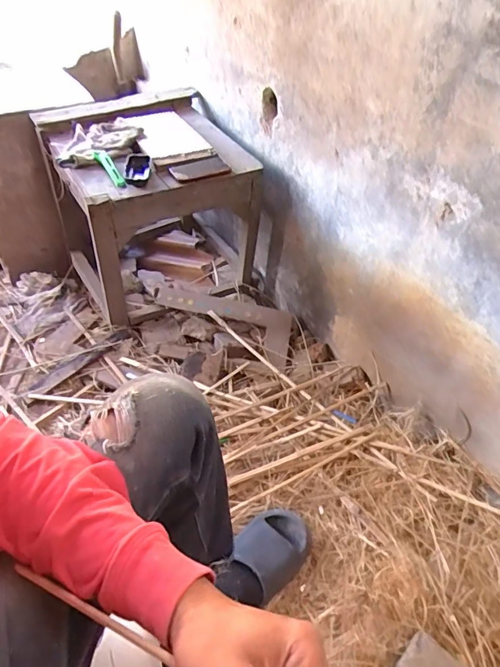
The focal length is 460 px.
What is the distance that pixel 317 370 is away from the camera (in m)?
1.166

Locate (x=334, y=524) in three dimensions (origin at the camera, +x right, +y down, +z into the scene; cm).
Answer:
(16.6, 37.6, 89.7)

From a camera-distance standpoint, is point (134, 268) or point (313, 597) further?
point (134, 268)

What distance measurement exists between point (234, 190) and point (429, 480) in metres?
0.776

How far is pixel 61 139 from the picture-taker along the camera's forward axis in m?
1.139

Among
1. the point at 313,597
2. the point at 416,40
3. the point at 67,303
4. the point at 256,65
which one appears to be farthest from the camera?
the point at 67,303

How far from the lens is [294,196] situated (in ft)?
3.663

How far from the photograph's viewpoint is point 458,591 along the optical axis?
2.619ft

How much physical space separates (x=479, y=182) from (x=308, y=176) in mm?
409

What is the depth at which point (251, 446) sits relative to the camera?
3.240ft

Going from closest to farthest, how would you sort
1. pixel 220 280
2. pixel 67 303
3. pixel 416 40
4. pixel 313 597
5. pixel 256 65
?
pixel 416 40 < pixel 313 597 < pixel 256 65 < pixel 67 303 < pixel 220 280

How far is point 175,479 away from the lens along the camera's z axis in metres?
0.460

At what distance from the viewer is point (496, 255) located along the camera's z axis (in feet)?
2.432

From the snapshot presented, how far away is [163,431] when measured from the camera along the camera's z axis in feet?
1.477

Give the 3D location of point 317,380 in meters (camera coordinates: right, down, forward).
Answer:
(0.165, 0.116, 1.115)

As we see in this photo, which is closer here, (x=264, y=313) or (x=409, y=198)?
(x=409, y=198)

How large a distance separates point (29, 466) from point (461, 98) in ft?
2.427

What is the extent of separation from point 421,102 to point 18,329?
3.511 ft

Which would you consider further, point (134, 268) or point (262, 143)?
point (134, 268)

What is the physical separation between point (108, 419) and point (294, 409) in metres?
0.660

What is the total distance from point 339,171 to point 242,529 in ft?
2.471

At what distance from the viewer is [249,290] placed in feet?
4.364

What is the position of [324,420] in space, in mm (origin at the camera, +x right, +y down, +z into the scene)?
(168, 198, 1034)
